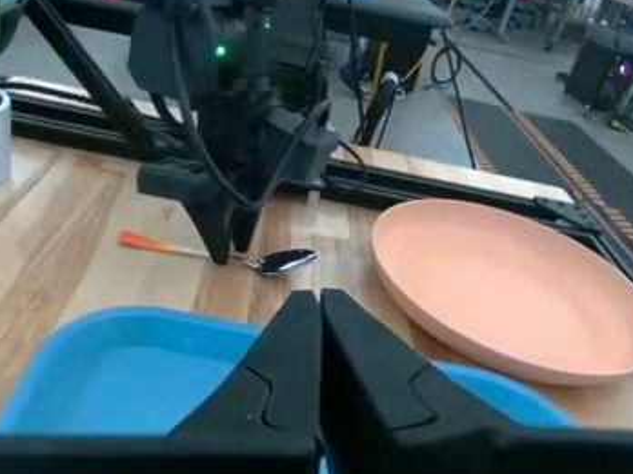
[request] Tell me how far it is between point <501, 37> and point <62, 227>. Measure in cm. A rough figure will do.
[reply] It comes to 515 cm.
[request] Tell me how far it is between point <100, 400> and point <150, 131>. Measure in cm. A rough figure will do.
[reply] It comes to 34 cm.
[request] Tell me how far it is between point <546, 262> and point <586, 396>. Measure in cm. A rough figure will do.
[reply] It comes to 17 cm.
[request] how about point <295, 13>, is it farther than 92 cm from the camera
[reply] No
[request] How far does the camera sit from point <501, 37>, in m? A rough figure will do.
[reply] About 5.03 m from the camera.
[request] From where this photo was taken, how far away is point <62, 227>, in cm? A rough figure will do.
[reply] The camera is 47 cm from point <62, 227>.
